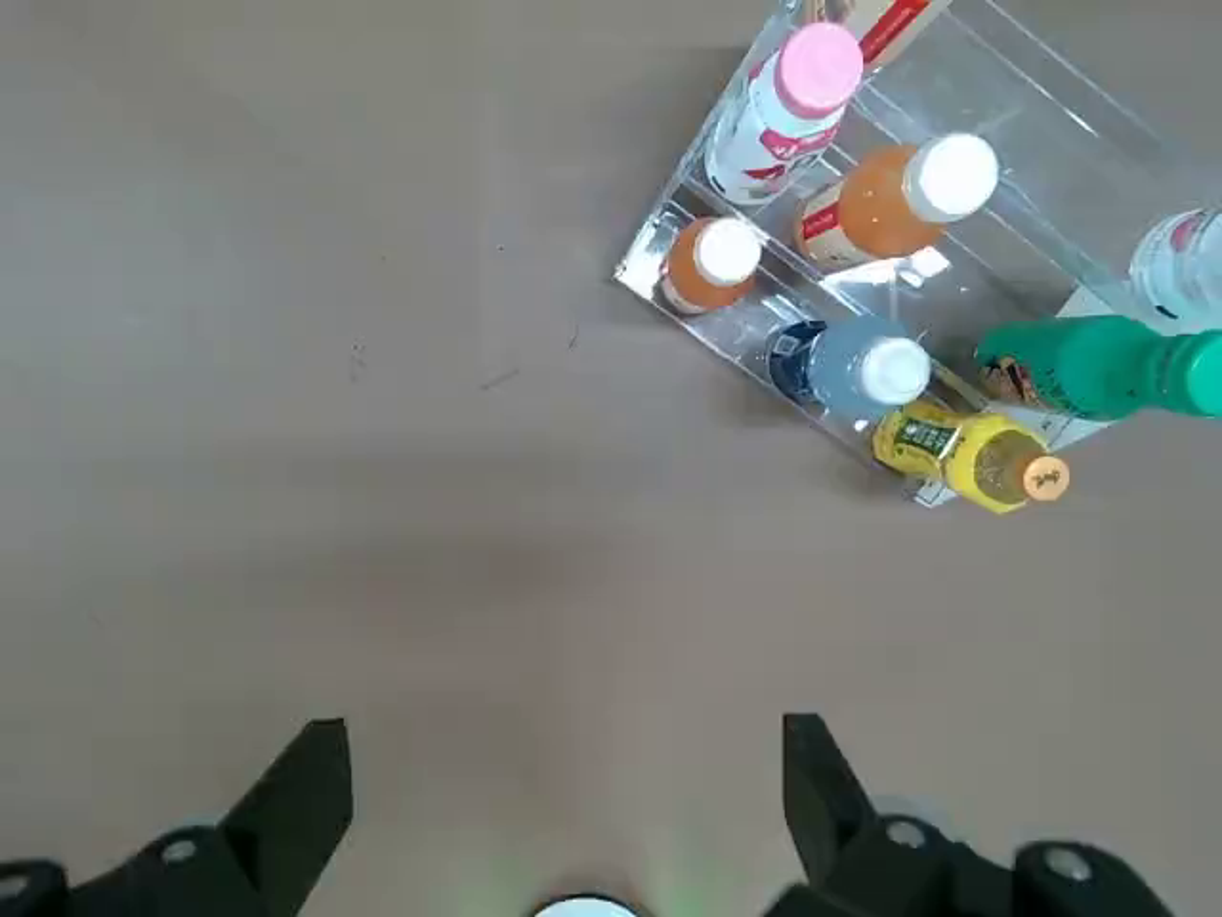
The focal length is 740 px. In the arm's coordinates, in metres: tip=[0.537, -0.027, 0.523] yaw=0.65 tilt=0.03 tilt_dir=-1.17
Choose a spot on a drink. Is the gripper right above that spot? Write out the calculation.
Drink: pixel (892, 205)
Where the gripper would land: (610, 440)
Gap right in the image: about 0.153 m
Gap up in the image: about 0.153 m
Image right, in the arm's axes = (cos(yaw), sin(yaw)) = (cos(0.65), sin(0.65)) = (0.796, 0.605)
Image up, in the arm's axes = (-sin(yaw), cos(yaw)) = (-0.605, 0.796)
Move = gap right * image right + gap up * image up = 0.153 * (0.796, 0.605) + 0.153 * (-0.605, 0.796) = (0.029, 0.214) m
Target = tip + move = (0.537, -0.027) + (0.029, 0.214) = (0.566, 0.187) m
Distance to move = sqrt(0.029^2 + 0.214^2) = 0.216 m
Lined up (within 0.02 m)? 0.216 >= 0.02, so no
